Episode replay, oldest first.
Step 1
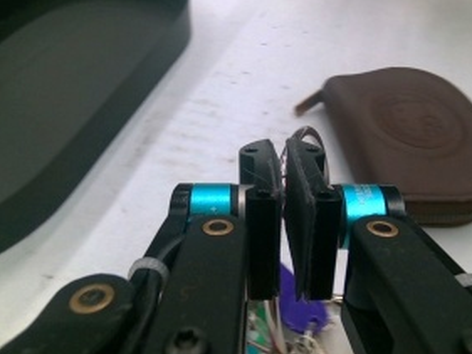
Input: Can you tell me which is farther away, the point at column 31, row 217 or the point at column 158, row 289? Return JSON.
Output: {"answer": "point at column 31, row 217"}
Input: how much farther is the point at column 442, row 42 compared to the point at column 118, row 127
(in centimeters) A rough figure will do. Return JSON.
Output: {"answer_cm": 8}
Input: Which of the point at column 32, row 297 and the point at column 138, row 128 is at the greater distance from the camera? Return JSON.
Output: {"answer": "point at column 138, row 128"}
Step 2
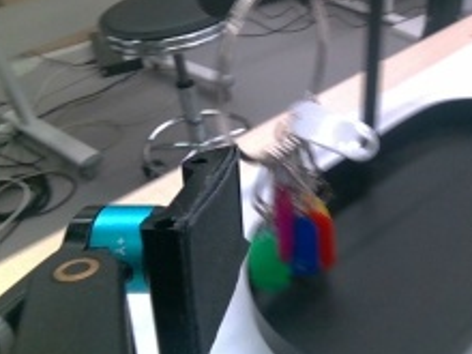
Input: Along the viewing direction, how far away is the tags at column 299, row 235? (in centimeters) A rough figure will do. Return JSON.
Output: {"answer_cm": 27}
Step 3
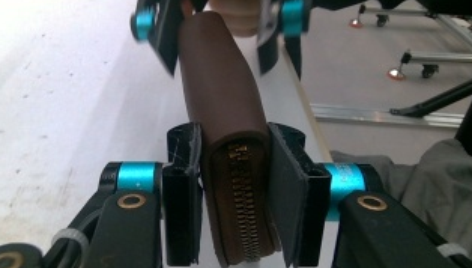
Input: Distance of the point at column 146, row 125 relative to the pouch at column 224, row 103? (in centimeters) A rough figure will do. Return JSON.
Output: {"answer_cm": 14}
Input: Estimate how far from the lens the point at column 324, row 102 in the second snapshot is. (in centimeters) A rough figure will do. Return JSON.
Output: {"answer_cm": 50}
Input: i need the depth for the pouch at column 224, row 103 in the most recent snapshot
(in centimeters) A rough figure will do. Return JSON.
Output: {"answer_cm": 11}
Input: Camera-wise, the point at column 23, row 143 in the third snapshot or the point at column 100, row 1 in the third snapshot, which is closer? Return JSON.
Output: {"answer": "point at column 23, row 143 in the third snapshot"}
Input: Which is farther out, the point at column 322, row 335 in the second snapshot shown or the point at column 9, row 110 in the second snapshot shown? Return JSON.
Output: {"answer": "point at column 9, row 110 in the second snapshot shown"}
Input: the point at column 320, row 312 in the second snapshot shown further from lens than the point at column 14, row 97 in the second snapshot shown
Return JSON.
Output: {"answer": false}
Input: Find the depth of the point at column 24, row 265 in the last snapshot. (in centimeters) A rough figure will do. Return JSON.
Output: {"answer_cm": 5}
